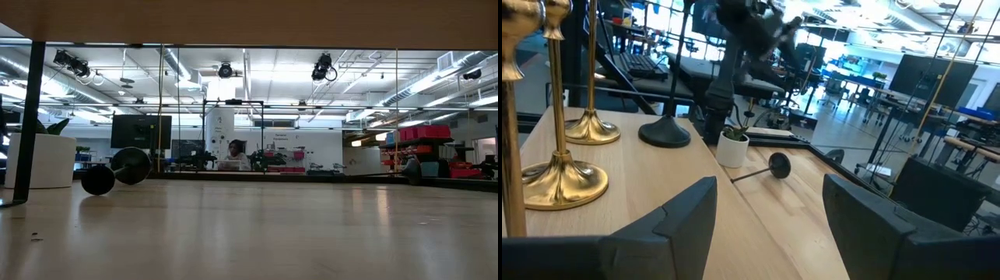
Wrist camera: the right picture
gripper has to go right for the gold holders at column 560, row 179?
Nope
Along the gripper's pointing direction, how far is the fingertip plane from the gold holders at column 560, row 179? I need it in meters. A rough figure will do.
Close to 0.08 m.
